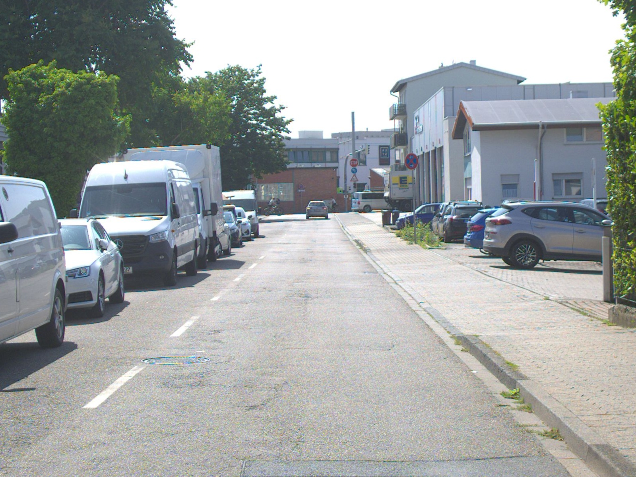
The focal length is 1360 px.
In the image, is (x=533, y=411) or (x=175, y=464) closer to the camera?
(x=175, y=464)

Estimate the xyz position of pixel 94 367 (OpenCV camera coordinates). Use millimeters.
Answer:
(-2184, 1258, 13346)

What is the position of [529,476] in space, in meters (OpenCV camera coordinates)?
(1.23, 1.38, 7.94)

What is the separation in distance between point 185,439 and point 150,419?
0.93 m

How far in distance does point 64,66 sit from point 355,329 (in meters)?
24.1

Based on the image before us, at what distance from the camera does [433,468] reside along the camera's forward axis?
8.20 meters

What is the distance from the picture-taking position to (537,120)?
70.4m

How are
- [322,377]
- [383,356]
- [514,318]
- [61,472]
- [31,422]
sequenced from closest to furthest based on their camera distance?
1. [61,472]
2. [31,422]
3. [322,377]
4. [383,356]
5. [514,318]

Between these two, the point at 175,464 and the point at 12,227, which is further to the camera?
the point at 12,227

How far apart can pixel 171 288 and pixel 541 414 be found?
1637 centimetres

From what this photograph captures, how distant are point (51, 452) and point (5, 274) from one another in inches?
174

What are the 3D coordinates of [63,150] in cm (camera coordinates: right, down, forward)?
(-713, -245, 3814)

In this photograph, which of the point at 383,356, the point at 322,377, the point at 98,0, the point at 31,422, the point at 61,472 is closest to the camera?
the point at 61,472

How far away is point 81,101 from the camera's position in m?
37.5

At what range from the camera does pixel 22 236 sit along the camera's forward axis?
40.9 feet

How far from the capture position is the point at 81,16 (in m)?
48.5

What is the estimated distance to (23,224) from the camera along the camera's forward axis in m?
13.8

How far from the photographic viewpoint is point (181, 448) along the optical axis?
873 centimetres

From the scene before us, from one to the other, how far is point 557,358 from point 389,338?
3747 mm

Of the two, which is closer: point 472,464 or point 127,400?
point 472,464

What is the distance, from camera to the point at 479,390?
1152 centimetres

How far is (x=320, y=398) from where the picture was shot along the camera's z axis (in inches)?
433

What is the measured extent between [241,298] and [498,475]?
599 inches
